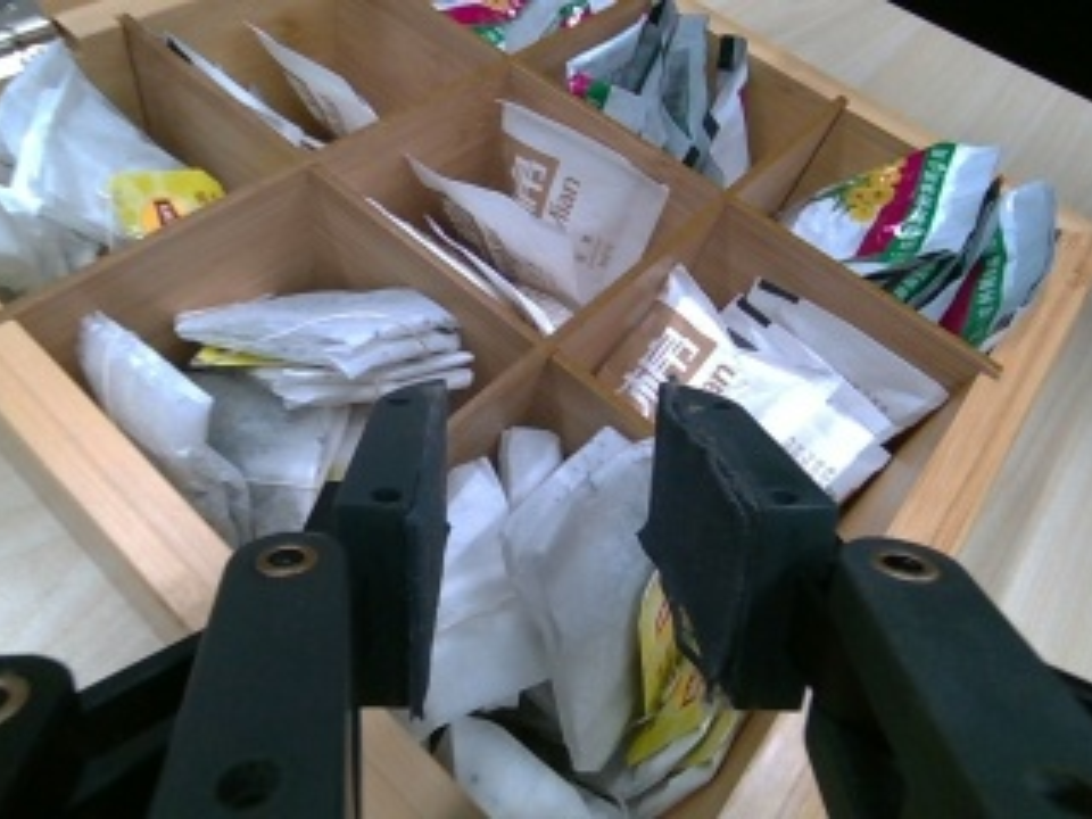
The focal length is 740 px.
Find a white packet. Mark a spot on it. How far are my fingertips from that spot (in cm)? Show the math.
Where the fingertips would meet: pixel (554, 458), depth ≈ 11.4 cm
White packet: pixel (158, 404), depth ≈ 12.5 cm
Forward = object depth - fingertip depth = 12.5 - 11.4 = 1.1 cm
Right of the fingertips ≈ -6.6 cm
Down from the fingertips ≈ -0.8 cm
Straight-line distance = √(forward² + right² + down²) = √(1.1² + (-6.6)² + (-0.8)²) = 6.7 cm
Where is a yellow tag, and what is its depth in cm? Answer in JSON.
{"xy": [151, 196], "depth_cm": 16.3}
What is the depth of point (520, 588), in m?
0.12
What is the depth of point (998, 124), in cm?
36.7
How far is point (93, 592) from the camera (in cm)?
17.7
